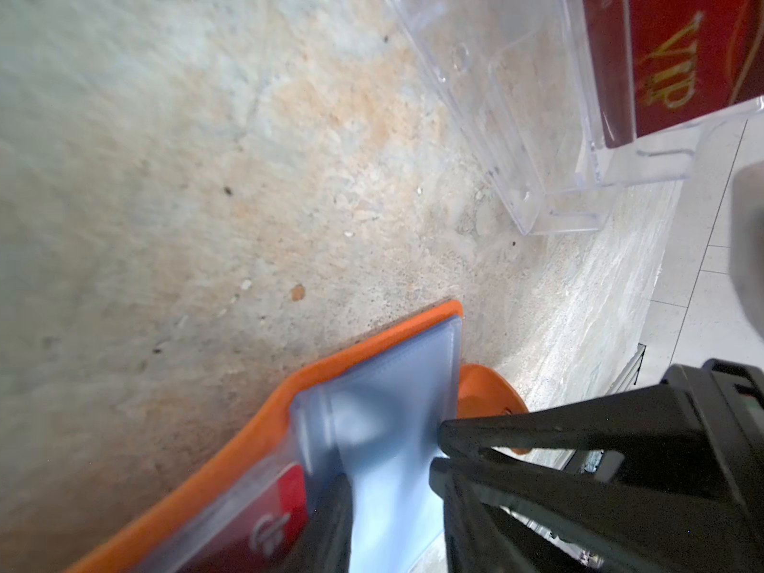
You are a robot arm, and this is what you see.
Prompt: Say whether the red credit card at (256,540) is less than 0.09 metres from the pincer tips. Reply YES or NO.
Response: YES

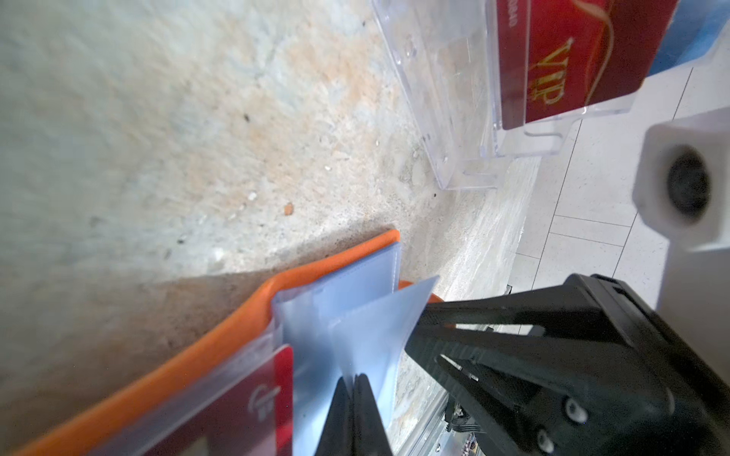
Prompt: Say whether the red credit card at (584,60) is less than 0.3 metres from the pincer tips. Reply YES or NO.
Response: YES

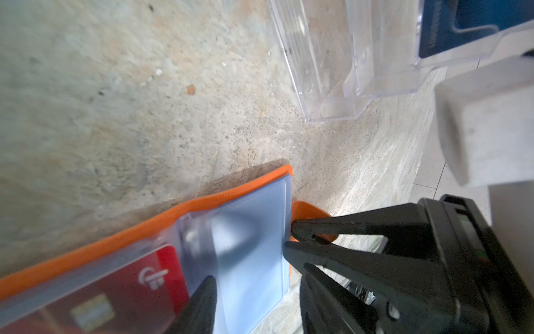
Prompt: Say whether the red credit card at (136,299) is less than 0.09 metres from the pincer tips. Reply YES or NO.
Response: YES

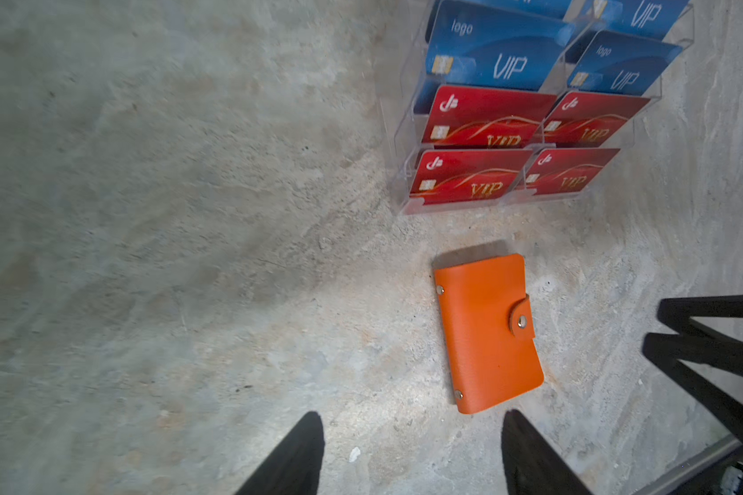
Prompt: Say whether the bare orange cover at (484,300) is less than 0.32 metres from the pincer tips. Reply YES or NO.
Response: YES

